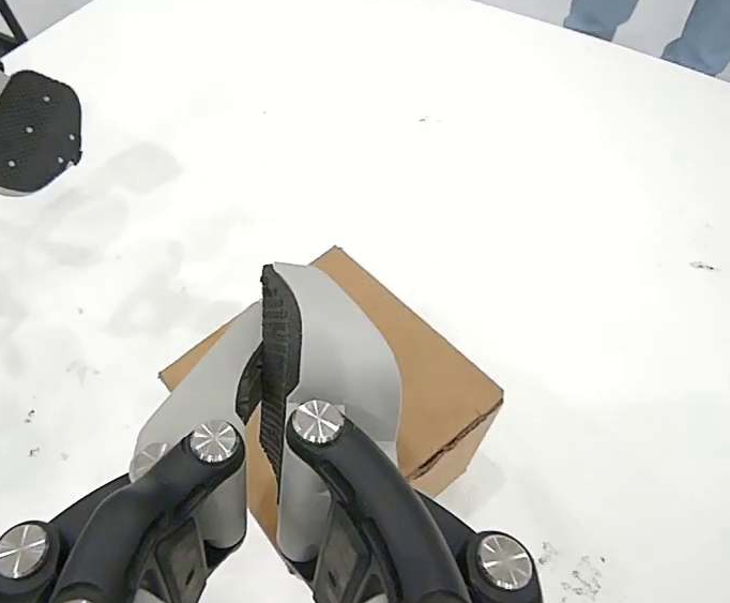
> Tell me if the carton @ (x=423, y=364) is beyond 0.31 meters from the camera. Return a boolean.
False
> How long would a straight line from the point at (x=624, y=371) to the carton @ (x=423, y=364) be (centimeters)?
13.1
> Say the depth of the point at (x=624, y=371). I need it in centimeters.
25.0
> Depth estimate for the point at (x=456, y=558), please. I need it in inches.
3.1
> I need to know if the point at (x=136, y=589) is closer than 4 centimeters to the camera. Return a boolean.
False
